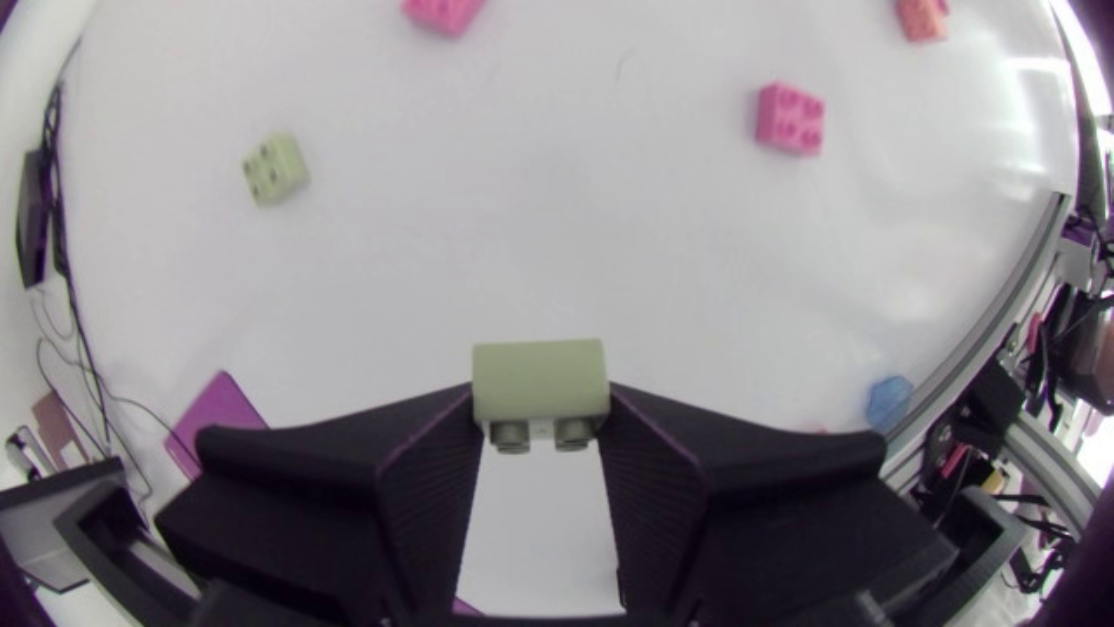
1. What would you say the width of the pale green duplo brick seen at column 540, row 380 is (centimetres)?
1.8cm
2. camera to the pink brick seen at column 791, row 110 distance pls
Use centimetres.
The depth is 15.0cm.
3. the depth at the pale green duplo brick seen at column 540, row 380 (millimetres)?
I'd estimate 88mm.
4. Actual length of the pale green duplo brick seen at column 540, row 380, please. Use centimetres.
I'd say 3.1cm.
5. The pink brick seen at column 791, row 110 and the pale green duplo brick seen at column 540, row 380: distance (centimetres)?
Around 17.2cm, point to point.
